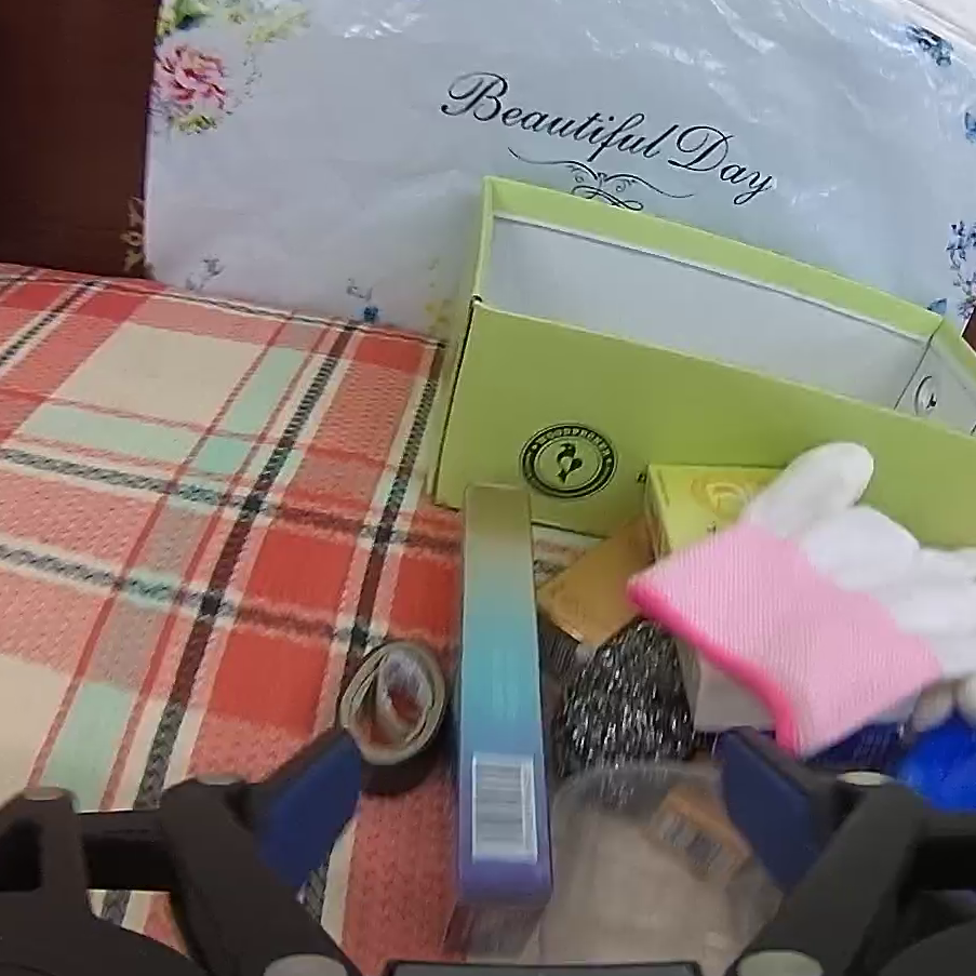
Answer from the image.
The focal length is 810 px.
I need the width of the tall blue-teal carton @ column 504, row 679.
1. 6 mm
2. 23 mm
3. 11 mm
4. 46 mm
2
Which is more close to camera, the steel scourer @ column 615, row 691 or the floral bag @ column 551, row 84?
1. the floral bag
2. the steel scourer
2
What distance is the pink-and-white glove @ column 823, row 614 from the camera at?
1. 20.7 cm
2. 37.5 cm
1
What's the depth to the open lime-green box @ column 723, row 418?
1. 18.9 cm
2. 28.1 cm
2
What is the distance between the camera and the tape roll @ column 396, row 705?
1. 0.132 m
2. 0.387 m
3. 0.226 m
3
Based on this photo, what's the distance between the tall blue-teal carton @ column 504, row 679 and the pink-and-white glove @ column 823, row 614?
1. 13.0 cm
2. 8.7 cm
2
